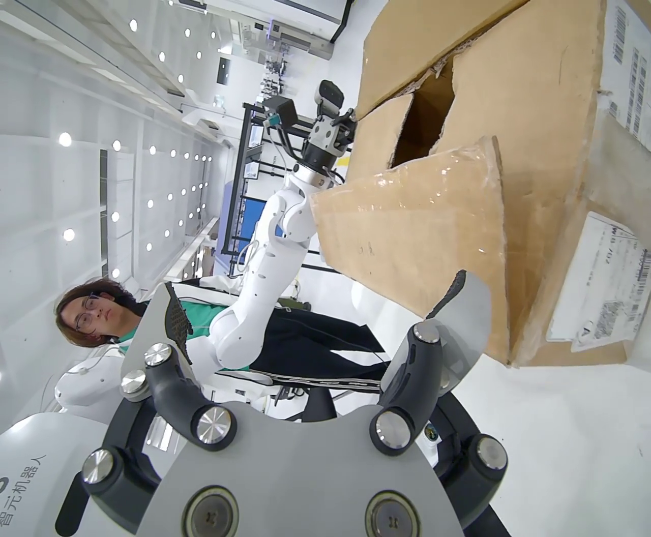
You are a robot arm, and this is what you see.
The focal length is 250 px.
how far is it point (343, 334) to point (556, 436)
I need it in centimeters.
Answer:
Just about 94.1 centimeters.
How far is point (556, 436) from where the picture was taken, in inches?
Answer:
Depth: 8.0 inches.
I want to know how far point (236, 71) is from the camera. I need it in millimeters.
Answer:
Point (236, 71) sits about 4949 millimeters away.
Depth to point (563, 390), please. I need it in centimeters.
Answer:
Somewhere near 20.5 centimeters.
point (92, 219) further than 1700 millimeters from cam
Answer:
Yes
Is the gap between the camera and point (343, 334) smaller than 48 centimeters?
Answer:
No
